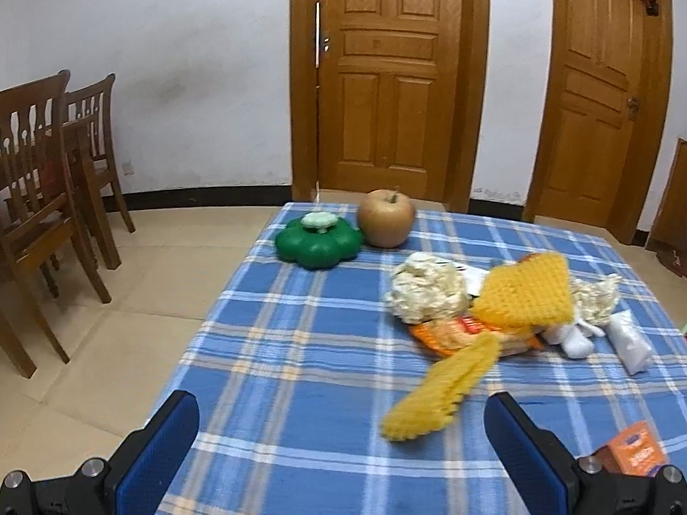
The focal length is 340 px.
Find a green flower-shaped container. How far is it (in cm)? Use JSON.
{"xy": [317, 243], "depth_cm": 34.5}
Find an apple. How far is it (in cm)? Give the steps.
Pixel: (385, 218)
Edge pixels: (380, 248), (390, 190)
Apparent size = √((390 - 380)² + (248 - 190)²) = 59 px
Actual size ≈ 6.8 cm
Distance from the camera = focal length · actual size / apparent size = 340 · 6.8 / 59 = 39.2 cm
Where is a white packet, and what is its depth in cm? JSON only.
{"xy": [629, 343], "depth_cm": 23.2}
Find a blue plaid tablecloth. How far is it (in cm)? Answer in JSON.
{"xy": [303, 373], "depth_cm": 23.9}
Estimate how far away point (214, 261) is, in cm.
143.1
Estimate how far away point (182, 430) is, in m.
0.090
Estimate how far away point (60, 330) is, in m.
1.037
